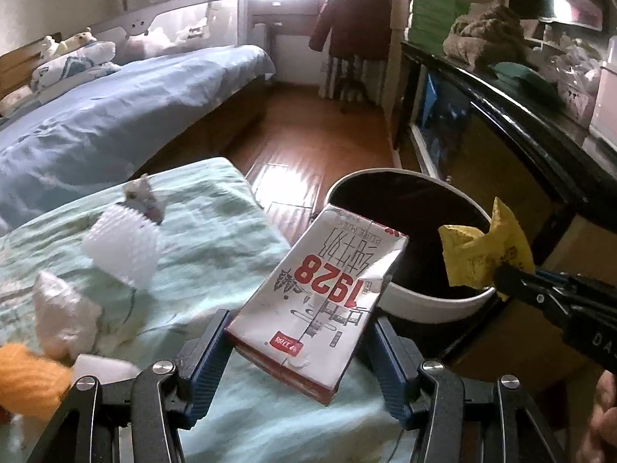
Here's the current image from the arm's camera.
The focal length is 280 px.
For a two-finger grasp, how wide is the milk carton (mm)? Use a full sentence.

The true width of the milk carton is 44mm.

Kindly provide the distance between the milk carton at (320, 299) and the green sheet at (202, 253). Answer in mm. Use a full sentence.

The straight-line distance between the milk carton and the green sheet is 181mm.

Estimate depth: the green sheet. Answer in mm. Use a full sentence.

The distance from the camera to the green sheet comes out to 260mm.

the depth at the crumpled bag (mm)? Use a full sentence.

The depth of the crumpled bag is 152mm.

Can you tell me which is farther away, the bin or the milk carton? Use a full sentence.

Seen from the camera, of the bin and the milk carton the further one is the bin.

